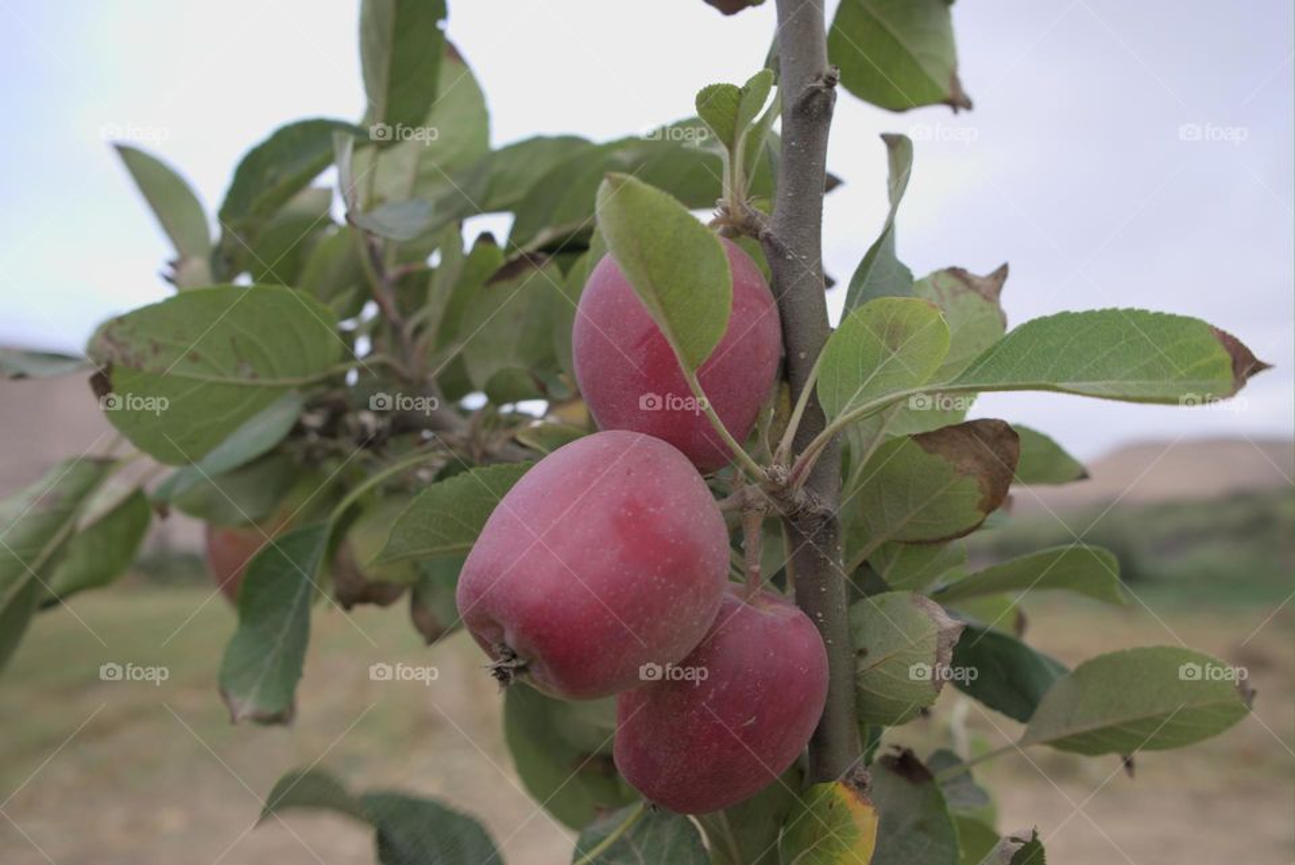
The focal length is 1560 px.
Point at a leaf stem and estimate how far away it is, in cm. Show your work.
Location: (796, 416)
Edge pixels: (779, 464), (820, 355)
Apparent size = sqrt((820 - 779)**2 + (464 - 355)**2) = 116 px
Real size ~ 3.0 cm
Distance = focal length * real size / apparent size = 1560 * 3.0 / 116 = 40.3 cm
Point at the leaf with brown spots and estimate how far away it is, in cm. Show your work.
Location: (931, 486)
Edge pixels: (846, 532), (1019, 439)
Apparent size = sqrt((1019 - 846)**2 + (532 - 439)**2) = 196 px
Real size ~ 5.3 cm
Distance = focal length * real size / apparent size = 1560 * 5.3 / 196 = 42.2 cm
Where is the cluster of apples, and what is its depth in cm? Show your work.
Location: (652, 564)
Edge pixels: (607, 257), (680, 811)
Apparent size = sqrt((680 - 607)**2 + (811 - 257)**2) = 559 px
Real size ~ 14.0 cm
Distance = focal length * real size / apparent size = 1560 * 14.0 / 559 = 39.1 cm
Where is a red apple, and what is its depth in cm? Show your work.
Location: (596, 567)
Edge pixels: (494, 659), (699, 475)
Apparent size = sqrt((699 - 494)**2 + (659 - 475)**2) = 275 px
Real size ~ 6.6 cm
Distance = focal length * real size / apparent size = 1560 * 6.6 / 275 = 37.4 cm
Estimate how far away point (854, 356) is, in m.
0.393
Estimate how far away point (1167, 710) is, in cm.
46.6
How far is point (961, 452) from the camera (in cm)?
41.7
